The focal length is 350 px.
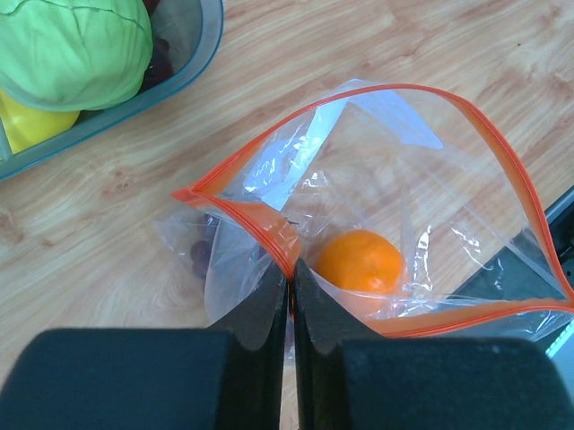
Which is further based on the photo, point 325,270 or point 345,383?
point 325,270

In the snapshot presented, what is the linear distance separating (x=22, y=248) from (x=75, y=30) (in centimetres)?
18.5

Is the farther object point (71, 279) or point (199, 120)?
point (199, 120)

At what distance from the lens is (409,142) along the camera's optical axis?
1.261 ft

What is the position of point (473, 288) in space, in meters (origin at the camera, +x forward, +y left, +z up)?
(0.388, -0.202, -0.079)

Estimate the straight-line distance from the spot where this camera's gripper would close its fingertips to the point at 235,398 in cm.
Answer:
11.3

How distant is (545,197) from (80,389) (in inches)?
20.67

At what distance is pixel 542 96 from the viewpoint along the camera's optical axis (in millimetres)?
449

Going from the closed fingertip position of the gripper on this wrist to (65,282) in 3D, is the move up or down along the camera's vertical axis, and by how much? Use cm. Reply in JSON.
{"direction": "down", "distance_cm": 3.2}

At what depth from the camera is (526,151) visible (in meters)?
0.431

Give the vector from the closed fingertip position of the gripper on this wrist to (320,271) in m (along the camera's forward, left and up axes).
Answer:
(0.147, -0.024, -0.025)

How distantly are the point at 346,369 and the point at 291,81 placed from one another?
355mm

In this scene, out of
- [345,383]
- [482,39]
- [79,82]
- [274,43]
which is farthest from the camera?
[482,39]

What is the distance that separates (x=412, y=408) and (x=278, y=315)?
6.0 centimetres

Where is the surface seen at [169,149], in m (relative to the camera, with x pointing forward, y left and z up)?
(0.312, 0.111, 0.061)

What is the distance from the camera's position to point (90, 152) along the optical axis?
0.294 m

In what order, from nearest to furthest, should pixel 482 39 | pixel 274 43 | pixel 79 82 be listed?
pixel 79 82
pixel 274 43
pixel 482 39

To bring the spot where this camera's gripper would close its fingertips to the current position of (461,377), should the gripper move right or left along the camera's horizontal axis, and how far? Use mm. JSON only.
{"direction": "right", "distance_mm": 16}

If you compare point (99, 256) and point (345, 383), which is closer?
point (345, 383)

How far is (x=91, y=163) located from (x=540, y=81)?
0.534 meters

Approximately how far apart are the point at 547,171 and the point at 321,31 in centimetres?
33.1

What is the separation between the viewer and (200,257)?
1.018 ft

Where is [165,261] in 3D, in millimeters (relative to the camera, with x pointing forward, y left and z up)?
(302, 110, -38)

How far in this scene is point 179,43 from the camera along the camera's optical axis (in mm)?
321

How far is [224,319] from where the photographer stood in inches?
3.14

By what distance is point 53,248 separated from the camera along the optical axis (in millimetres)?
279

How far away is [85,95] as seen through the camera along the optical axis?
206 mm
